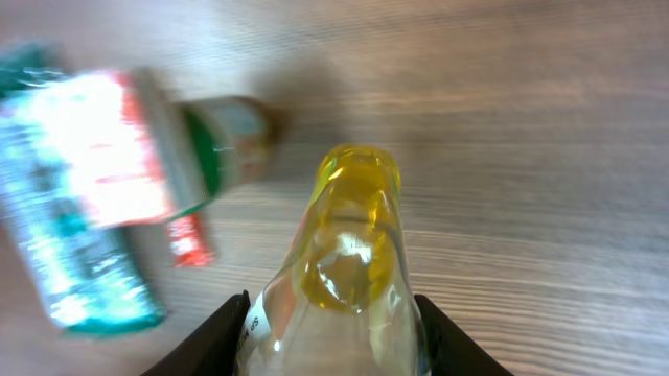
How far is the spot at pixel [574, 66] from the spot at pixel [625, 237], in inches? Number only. 4.3
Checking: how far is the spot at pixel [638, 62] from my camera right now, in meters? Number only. 0.177
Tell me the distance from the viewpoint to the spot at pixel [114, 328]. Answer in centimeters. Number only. 37.1
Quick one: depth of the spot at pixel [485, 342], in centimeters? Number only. 25.6
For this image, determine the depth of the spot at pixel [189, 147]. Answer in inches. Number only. 6.9
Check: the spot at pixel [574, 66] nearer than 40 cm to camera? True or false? True.
